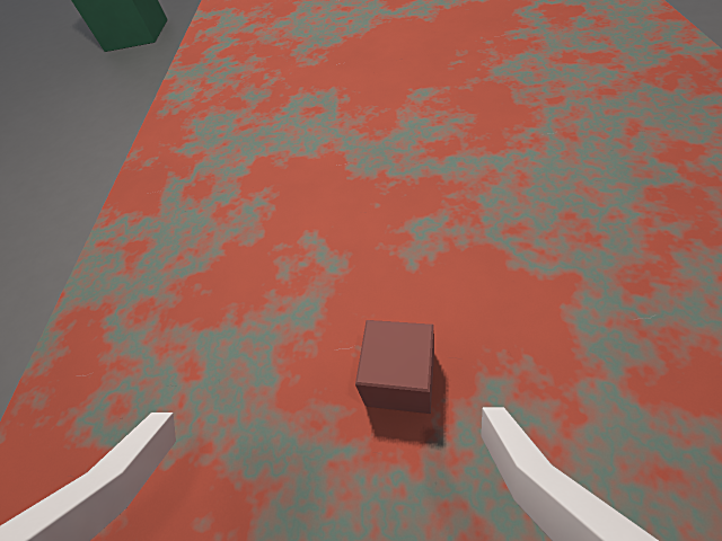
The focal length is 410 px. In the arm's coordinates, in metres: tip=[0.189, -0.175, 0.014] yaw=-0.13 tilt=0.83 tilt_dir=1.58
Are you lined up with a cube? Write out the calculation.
Cube: at (396, 365)
Where the gripper would land if lowered vertically: (365, 471)
Error right in the picture ≈ 0.020 m
Error up in the picture ≈ 0.038 m
Picture right, in the arm's axes = (cos(yaw), sin(yaw)) = (cos(-0.13), sin(-0.13)) = (0.992, -0.130)
Picture up, in the arm's axes = (-sin(yaw), cos(yaw)) = (0.130, 0.992)
Move = error right × picture right + error up × picture up = 0.020 × (0.992, -0.130) + 0.038 × (0.130, 0.992) = (0.025, 0.035) m
New position = tip + move = (0.189, -0.175) + (0.025, 0.035) = (0.214, -0.140) m
Distance to move = √(0.025² + 0.035²) = 0.043 m
Lined up (within 0.02 m)? 0.043 ≥ 0.02, so no
